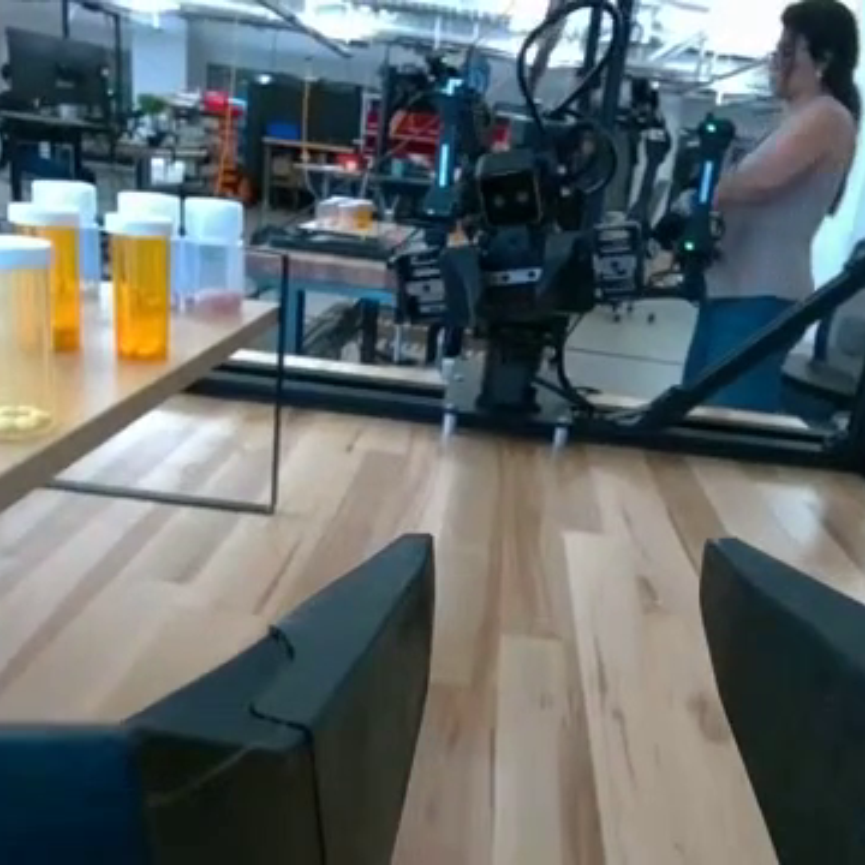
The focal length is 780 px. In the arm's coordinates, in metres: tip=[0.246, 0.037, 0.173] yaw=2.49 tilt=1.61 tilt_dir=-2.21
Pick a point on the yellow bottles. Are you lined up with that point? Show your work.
Yellow bottles: pixel (10, 339)
Going straight down, the gripper lands: below the picture
Offset right in the picture ≈ -0.166 m
Offset up in the picture ≈ 0.137 m
Picture right, in the arm's axes = (cos(yaw), sin(yaw)) = (cos(2.49), sin(2.49)) = (-0.795, 0.606)
Picture up, in the arm's axes = (-sin(yaw), cos(yaw)) = (-0.606, -0.795)
Move = offset right · picture right + offset up · picture up = -0.166 · (-0.795, 0.606) + 0.137 · (-0.606, -0.795) = (0.049, -0.210) m
Goal = tip + move = (0.246, 0.037) + (0.049, -0.210) = (0.295, -0.173) m
Distance to move = √(0.049² + (-0.210)²) = 0.216 m
Lined up (within 0.02 m)? 0.216 ≥ 0.02, so no
